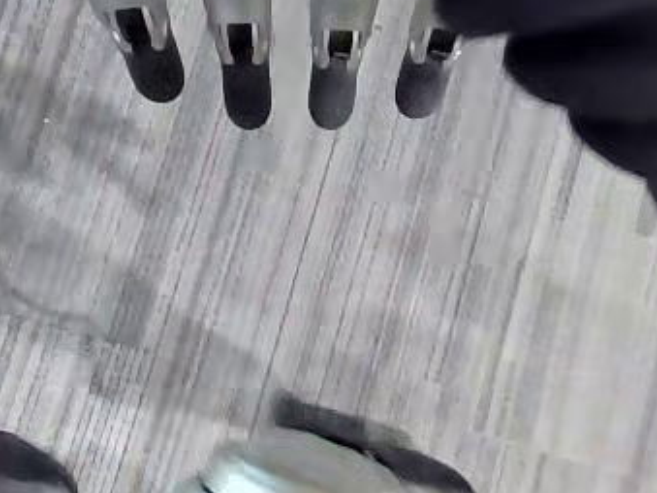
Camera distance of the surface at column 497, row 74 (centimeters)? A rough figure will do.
Maybe 68cm.
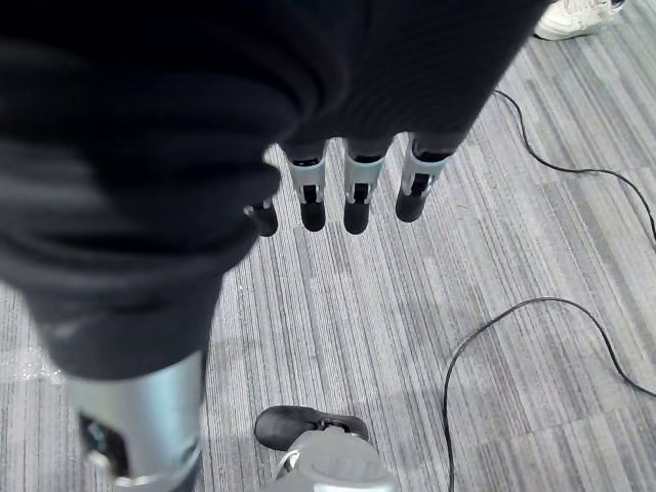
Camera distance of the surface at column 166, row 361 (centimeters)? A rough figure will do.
Maybe 6cm.
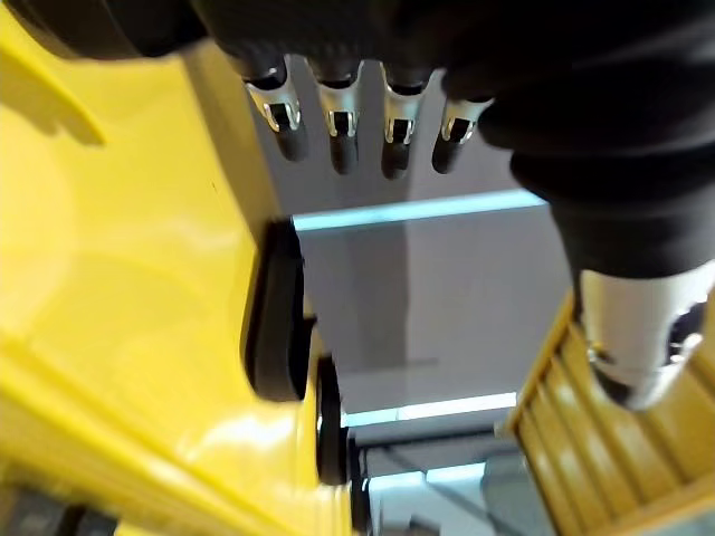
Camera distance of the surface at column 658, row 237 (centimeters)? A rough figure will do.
Maybe 6cm.
